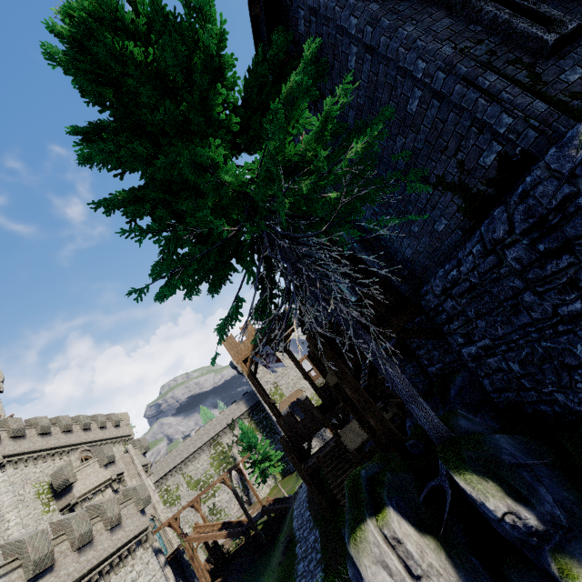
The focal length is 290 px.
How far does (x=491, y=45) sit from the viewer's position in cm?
418

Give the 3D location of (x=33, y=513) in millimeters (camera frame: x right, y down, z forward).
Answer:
(-21816, 18815, 24625)

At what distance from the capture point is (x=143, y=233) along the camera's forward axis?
322cm

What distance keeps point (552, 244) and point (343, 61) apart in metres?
4.78

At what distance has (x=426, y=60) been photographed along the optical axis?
4.25 meters

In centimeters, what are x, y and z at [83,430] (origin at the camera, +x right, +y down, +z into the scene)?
(-2506, 1683, 3509)

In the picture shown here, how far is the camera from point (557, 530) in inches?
126

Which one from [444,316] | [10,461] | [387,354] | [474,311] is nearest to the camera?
[474,311]

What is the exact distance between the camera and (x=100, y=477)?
28.9 m

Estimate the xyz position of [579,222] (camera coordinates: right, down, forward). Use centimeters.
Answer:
(316, -75, 319)

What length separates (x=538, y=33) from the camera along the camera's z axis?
401 centimetres

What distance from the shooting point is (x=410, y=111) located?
4969 mm

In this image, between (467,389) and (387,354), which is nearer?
(467,389)

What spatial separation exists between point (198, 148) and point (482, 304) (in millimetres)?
5590

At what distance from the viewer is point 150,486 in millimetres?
33438

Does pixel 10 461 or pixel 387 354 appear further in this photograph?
pixel 10 461

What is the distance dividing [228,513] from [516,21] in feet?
216

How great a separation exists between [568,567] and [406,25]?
7.12 metres

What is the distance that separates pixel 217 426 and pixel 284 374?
16311mm

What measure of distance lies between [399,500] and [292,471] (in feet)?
188

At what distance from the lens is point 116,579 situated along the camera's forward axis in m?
18.9

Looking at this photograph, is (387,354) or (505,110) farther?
(387,354)

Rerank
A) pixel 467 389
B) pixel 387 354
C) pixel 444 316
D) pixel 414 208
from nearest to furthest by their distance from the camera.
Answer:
pixel 414 208 → pixel 444 316 → pixel 467 389 → pixel 387 354
